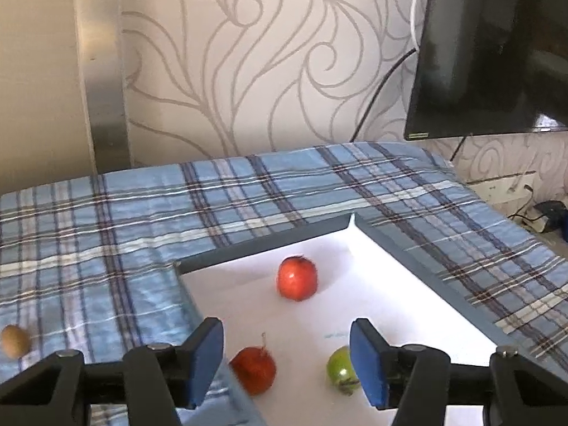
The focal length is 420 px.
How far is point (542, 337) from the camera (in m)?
0.302
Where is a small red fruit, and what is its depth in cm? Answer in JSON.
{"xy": [254, 370], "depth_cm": 24.6}
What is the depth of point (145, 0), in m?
0.472
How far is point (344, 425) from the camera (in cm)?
24.1
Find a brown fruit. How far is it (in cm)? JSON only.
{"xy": [15, 341], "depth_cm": 25.5}
